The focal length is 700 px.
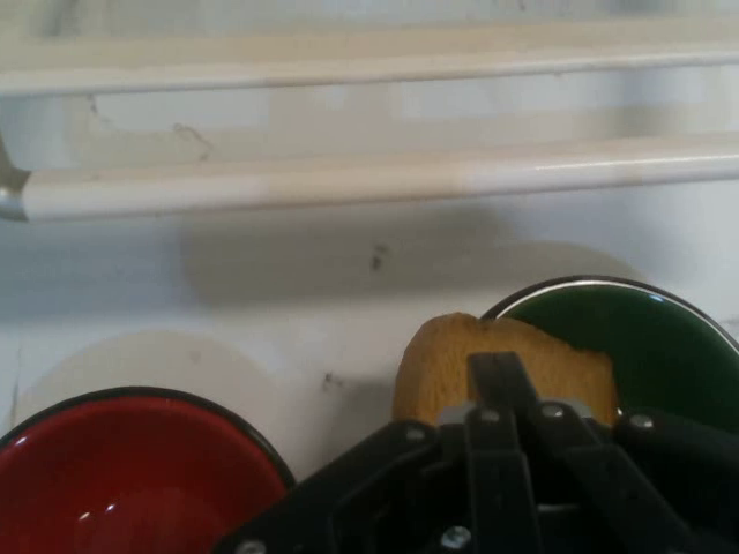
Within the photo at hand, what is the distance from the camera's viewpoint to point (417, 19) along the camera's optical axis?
0.44 metres

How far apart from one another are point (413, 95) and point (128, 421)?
24.6 centimetres

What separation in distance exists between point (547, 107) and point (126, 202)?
269 mm

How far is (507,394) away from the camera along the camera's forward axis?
14.9 cm

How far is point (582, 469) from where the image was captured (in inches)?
4.37

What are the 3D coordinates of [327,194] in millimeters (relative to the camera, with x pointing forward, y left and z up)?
(244, 15, 29)

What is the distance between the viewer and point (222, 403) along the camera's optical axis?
353 millimetres

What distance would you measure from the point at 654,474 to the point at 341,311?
24.9cm

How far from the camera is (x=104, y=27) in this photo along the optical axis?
16.75 inches

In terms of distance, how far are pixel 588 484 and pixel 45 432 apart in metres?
0.24

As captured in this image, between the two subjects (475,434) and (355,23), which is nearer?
(475,434)

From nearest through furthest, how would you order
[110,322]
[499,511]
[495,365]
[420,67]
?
[499,511], [495,365], [420,67], [110,322]

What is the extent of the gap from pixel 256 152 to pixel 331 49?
0.17 meters

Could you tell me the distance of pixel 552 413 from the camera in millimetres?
135

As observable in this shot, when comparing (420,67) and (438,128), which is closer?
(420,67)

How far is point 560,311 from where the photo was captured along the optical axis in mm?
320

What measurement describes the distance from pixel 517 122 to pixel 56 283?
27.4 centimetres

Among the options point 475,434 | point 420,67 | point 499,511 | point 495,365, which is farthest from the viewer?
point 420,67

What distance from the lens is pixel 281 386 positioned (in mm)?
357

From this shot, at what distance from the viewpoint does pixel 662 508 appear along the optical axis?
99 mm

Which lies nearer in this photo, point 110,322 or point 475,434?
point 475,434

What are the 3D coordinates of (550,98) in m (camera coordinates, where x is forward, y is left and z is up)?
(0.422, -0.108, 0.107)

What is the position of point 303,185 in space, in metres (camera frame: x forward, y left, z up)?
(0.242, 0.023, 0.032)
